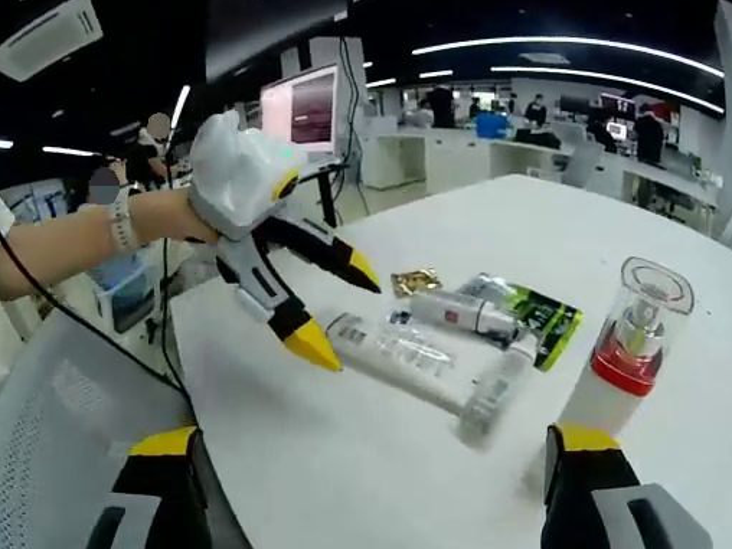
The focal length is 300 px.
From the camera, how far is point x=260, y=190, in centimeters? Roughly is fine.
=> Around 19 centimeters.
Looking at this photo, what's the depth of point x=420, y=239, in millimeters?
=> Point x=420, y=239 sits about 554 millimeters away.
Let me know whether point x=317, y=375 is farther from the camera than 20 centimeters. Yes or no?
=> Yes.
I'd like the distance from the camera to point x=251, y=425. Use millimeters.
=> Roughly 240 millimeters from the viewpoint.
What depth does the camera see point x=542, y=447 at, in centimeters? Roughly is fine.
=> That's 18 centimeters.
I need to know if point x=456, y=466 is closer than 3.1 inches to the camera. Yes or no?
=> No.
